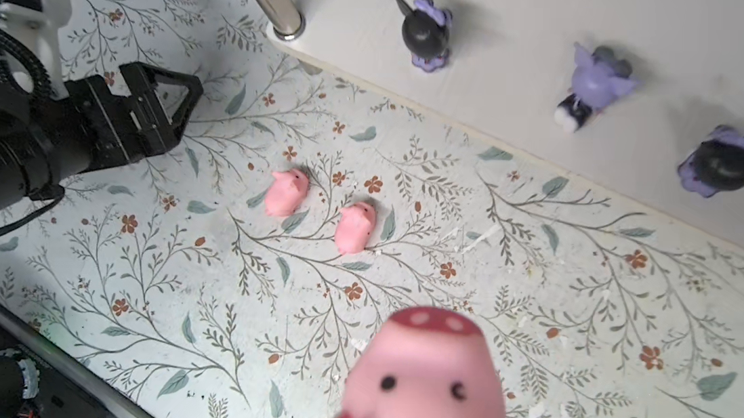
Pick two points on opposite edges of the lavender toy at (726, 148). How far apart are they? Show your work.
Physical size ≈ 4.0 cm
Edges: (718, 127), (742, 187)
Size in pixels = sqrt((742 - 718)^2 + (187 - 127)^2) = 65 px
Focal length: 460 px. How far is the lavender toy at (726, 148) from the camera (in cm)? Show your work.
Depth = focal length * physical size / size in pixels = 460 * 4.0 / 65 = 28.3 cm
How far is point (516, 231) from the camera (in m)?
0.412
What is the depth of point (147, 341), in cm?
43.5
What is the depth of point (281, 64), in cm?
48.3
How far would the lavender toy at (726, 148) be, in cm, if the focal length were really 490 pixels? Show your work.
Depth = focal length * physical size / size in pixels = 490 * 4.0 / 65 = 30.2 cm
